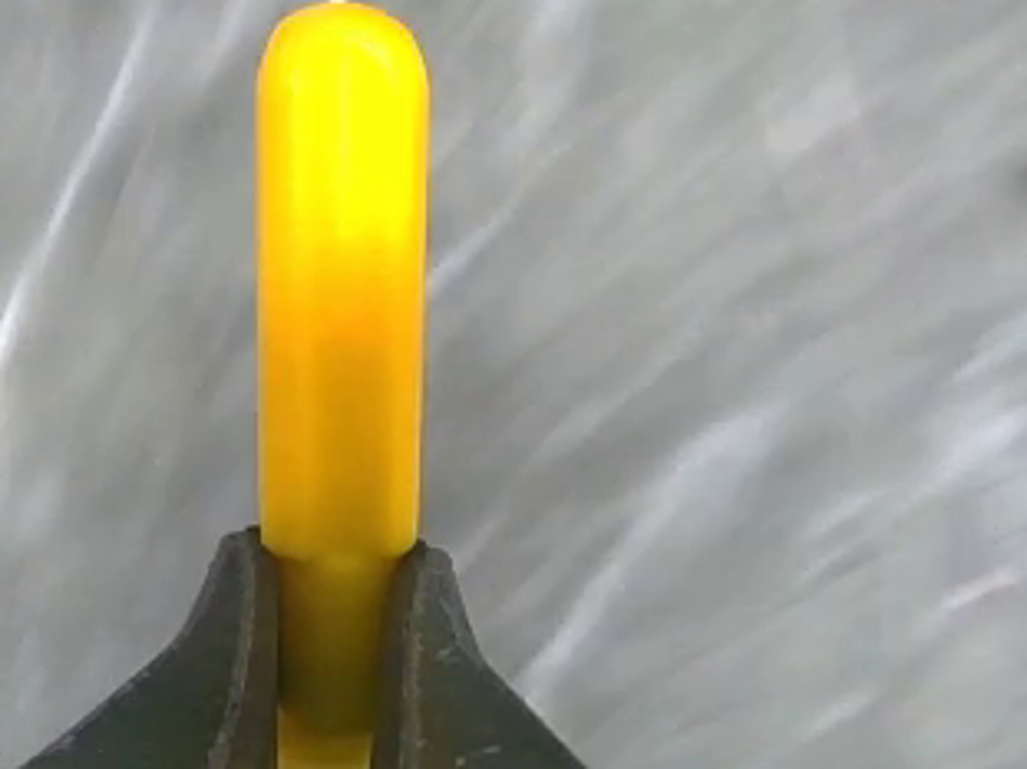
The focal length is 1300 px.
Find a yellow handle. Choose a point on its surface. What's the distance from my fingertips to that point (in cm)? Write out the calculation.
Where the fingertips would meet: at (356, 575), depth ≈ 14.9 cm
Yellow handle: at (341, 80), depth ≈ 12.0 cm
Ahead = object depth - fingertip depth = 12.0 - 14.9 = -2.9 cm
Right of the fingertips ≈ 0.0 cm
Down from the fingertips ≈ -4.9 cm
Straight-line distance = √(ahead² + right² + down²) = √((-2.9)² + 0.0² + (-4.9)²) = 5.7 cm
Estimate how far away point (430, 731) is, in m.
0.091
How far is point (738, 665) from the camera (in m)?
0.288
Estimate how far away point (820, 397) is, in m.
0.298
